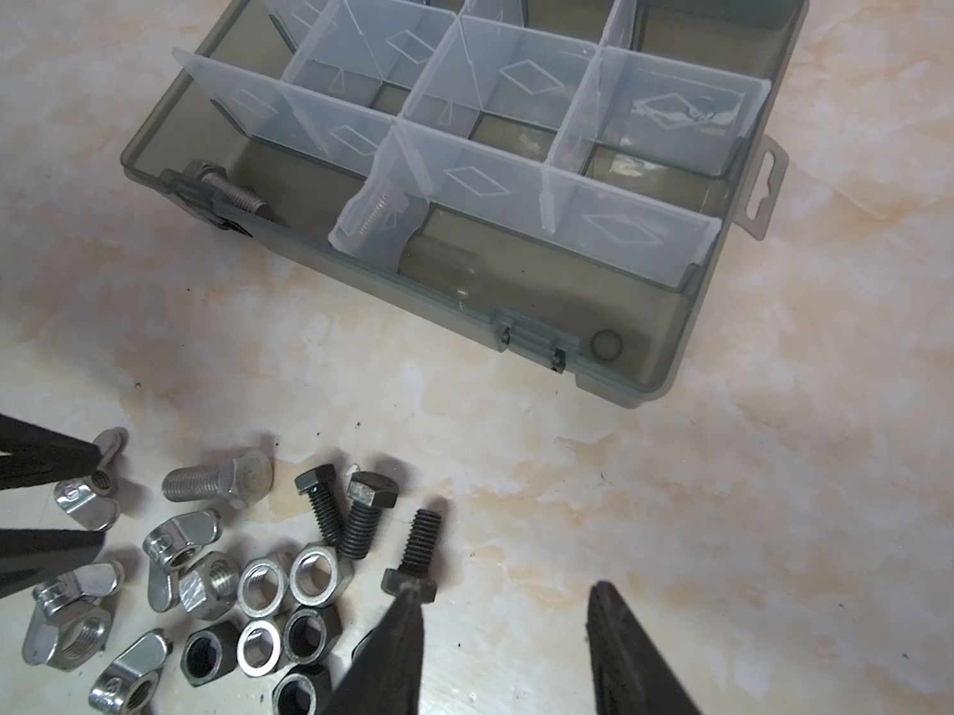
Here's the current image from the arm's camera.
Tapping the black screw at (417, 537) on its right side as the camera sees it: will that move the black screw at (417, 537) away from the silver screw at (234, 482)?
no
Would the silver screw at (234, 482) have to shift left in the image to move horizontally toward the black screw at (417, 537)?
no
